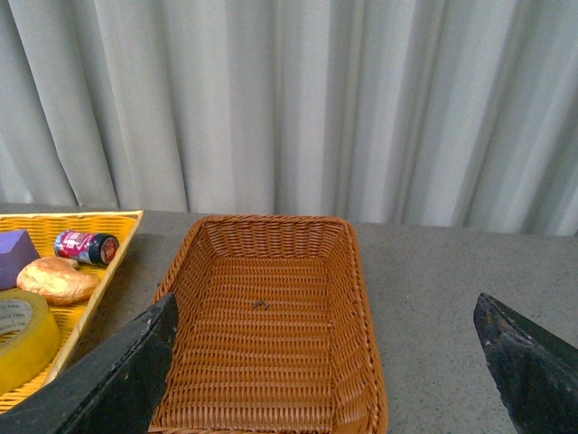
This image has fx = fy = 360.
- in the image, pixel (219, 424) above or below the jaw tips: Below.
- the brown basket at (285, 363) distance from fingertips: 33 centimetres.
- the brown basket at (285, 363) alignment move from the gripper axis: Left by 1 centimetre / down by 27 centimetres.
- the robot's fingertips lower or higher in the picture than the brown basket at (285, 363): Higher.
